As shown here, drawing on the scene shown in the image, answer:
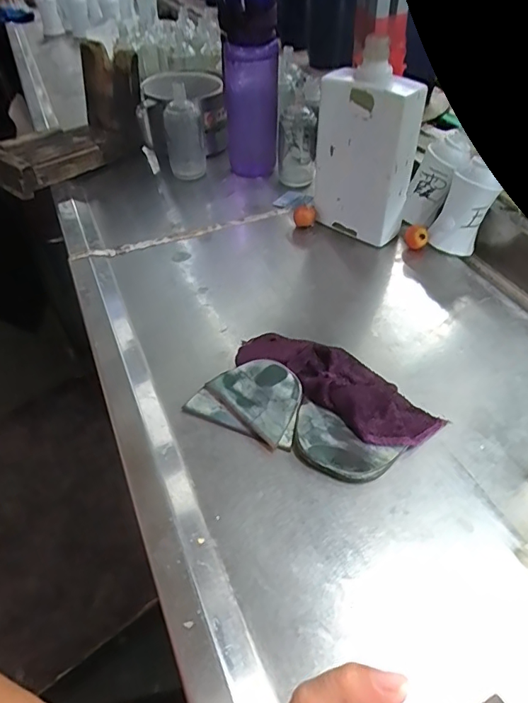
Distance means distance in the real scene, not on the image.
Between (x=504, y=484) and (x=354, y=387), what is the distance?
13.2 cm

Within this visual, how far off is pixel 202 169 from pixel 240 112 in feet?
0.34

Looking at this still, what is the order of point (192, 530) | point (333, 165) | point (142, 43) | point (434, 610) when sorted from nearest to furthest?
point (434, 610) → point (192, 530) → point (333, 165) → point (142, 43)

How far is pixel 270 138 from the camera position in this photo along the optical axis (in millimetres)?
707

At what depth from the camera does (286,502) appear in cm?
35.6

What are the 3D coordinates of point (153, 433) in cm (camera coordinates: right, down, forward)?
(-9.1, 6.8, 40.0)

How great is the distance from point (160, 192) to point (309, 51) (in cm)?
65.1

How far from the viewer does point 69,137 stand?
2.536ft

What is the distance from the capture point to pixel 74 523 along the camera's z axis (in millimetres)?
969

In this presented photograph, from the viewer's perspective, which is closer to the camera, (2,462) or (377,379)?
(377,379)

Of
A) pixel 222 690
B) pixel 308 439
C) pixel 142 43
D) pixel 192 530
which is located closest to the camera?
pixel 222 690

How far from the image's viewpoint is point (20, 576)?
0.90 metres

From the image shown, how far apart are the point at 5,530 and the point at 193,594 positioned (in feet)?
2.76

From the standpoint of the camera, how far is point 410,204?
2.020 feet

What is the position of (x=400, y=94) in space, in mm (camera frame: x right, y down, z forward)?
(134, -254, 478)

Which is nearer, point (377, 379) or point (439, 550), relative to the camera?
point (439, 550)

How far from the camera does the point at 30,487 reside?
1.03 meters

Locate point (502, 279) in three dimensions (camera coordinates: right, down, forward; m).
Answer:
(0.289, -0.087, 0.586)

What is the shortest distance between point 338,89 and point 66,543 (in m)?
0.90

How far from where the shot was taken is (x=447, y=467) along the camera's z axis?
373mm

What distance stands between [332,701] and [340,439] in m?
0.22

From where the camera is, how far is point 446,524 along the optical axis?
341 mm

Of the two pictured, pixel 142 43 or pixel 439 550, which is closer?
pixel 439 550
